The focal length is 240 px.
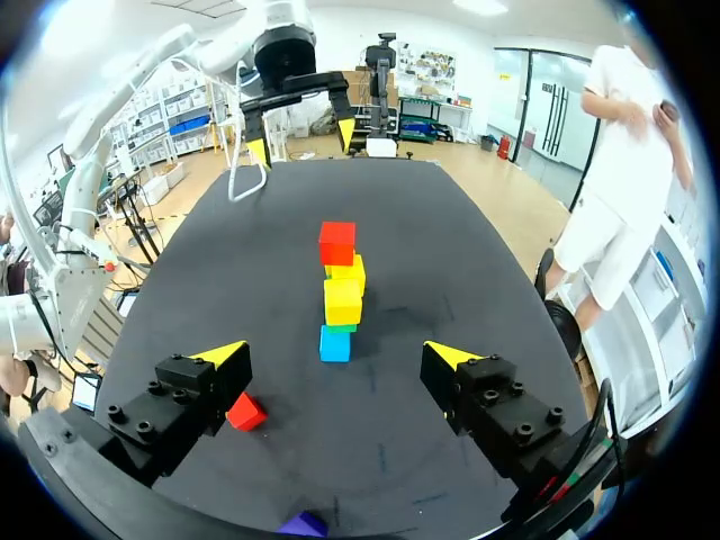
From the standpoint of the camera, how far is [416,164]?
0.65m

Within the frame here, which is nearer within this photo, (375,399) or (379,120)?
(375,399)

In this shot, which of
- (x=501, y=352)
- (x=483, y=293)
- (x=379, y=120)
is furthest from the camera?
(x=379, y=120)

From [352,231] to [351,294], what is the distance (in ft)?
0.19

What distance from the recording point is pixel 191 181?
8.151 ft

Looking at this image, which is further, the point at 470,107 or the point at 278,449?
the point at 470,107

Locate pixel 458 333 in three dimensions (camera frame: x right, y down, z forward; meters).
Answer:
(0.141, 0.089, 0.262)

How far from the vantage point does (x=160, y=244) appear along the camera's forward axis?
158.4 cm

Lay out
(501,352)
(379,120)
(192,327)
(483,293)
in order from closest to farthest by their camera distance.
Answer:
1. (501,352)
2. (192,327)
3. (483,293)
4. (379,120)

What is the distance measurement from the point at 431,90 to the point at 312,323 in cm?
461.6

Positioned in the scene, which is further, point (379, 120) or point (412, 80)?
point (412, 80)

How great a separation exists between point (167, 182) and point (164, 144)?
140.5 cm

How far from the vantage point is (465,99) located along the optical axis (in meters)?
3.28

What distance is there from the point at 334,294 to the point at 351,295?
1.4cm

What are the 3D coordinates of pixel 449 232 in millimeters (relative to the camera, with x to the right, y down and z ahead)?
(195, -55, 411)

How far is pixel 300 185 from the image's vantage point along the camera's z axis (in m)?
0.54

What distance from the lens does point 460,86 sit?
10.320ft

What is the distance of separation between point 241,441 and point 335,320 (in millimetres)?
163

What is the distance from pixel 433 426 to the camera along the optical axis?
18.3 centimetres

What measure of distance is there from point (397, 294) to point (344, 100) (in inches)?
10.08

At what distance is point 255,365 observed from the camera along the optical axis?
235mm

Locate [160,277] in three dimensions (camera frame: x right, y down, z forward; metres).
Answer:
(-0.323, 0.028, 0.326)

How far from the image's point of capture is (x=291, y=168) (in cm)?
62.4
